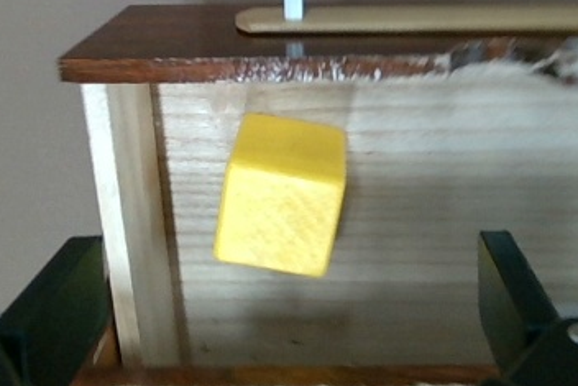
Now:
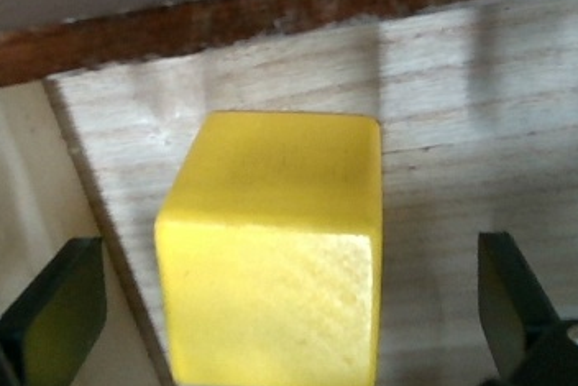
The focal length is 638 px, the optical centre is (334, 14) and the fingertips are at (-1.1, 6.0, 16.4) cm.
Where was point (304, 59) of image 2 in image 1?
[308, 90]
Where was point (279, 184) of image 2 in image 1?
[293, 154]
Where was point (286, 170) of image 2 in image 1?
[296, 147]
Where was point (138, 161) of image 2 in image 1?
[195, 136]
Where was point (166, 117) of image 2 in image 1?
[219, 111]
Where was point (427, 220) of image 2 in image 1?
[363, 197]
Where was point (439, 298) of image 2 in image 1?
[361, 248]
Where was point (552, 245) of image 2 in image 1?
[433, 223]
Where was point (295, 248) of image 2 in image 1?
[298, 187]
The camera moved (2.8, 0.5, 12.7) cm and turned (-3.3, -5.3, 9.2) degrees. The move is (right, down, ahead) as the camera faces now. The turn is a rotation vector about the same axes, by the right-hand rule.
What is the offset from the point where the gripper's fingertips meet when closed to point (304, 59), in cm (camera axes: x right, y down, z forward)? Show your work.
Same point in image 1: (308, 90)
Lens distortion: small
With the camera's turn undone = (308, 90) rotated by (3.3, 5.3, -9.2) degrees = (376, 52)
Parallax in x = 376 - 304 = 72 px
Pixels from centre = 376 - 334 = 42 px
Depth = (focal length · move right - pixels from centre · move ahead) / parallax = (638 · 2.8 - 42 · 12.7) / 72 = (1786.4 - 533.4) / 72 = 1253 / 72 = 17.4 cm
Right of the camera = (x - centre x) · depth / focal length = (304 - 334) · 17.4 / 638 = -0.8 cm
Down from the camera = (y - centre y) · depth / focal length = (59 - 14) · 17.4 / 638 = 1.2 cm
From the fingertips = (right, down, depth) - fingertips = (-0.8, 1.2, 17.4) - (-1.1, 6.0, 16.4) = (0.3, -4.8, 1.0) cm
Would closing now pinch that exact spot? no
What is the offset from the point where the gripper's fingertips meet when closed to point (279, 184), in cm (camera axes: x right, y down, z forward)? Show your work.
Same point in image 1: (293, 154)
Lens distortion: small
With the camera's turn undone = (293, 154) rotated by (3.3, 5.3, -9.2) degrees = (372, 116)
Parallax in x = 372 - 279 = 93 px
Pixels from centre = 372 - 334 = 38 px
Depth = (focal length · move right - pixels from centre · move ahead) / parallax = (638 · 2.8 - 38 · 12.7) / 93 = (1786.4 - 482.6) / 93 = 1303.8 / 93 = 14.0 cm
Right of the camera = (x - centre x) · depth / focal length = (279 - 334) · 14.0 / 638 = -1.2 cm
Down from the camera = (y - centre y) · depth / focal length = (184 - 14) · 14.0 / 638 = 3.7 cm
From the fingertips = (right, down, depth) - fingertips = (-1.2, 3.7, 14.0) - (-1.1, 6.0, 16.4) = (-0.1, -2.3, -2.4) cm
Would closing now pinch that exact spot? no
